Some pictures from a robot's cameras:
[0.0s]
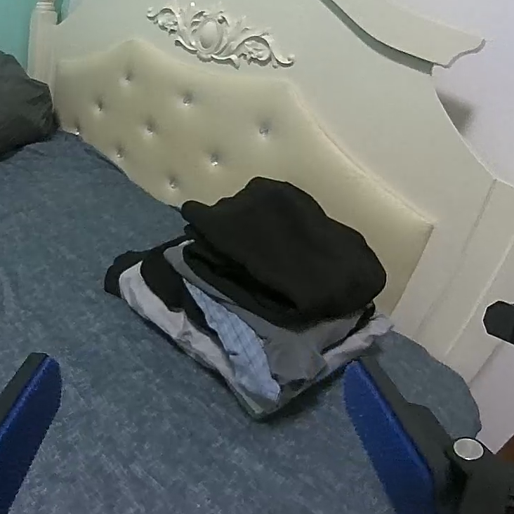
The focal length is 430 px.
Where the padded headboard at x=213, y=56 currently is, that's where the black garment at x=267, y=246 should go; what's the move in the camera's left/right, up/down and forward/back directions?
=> 5.3 cm to the left, 36.5 cm up, 30.6 cm forward
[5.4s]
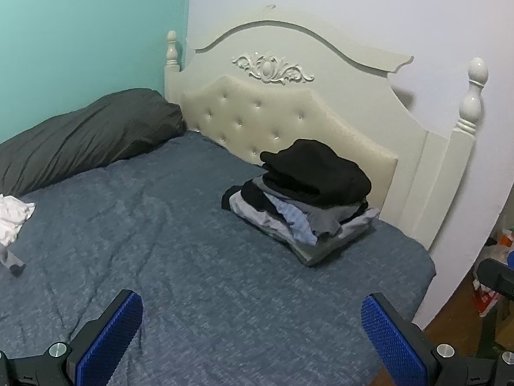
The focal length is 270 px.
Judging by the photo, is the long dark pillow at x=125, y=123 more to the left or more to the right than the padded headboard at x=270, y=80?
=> left
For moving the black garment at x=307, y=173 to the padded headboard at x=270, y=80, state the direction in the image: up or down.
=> up
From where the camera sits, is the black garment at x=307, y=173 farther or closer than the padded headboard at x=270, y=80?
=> closer
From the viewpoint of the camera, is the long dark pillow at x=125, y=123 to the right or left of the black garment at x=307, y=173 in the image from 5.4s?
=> left
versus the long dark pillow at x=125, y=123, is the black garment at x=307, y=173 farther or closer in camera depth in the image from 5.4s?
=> closer
